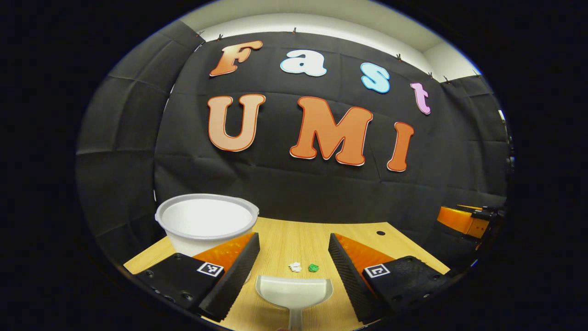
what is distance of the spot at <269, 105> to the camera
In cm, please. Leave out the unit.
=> 61.8
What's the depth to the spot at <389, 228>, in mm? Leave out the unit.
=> 699
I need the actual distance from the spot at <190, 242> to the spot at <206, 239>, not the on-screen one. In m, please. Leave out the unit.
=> 0.036
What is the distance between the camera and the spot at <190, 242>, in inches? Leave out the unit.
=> 6.5
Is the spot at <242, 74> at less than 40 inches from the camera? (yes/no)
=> yes
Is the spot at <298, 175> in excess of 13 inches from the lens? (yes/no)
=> yes
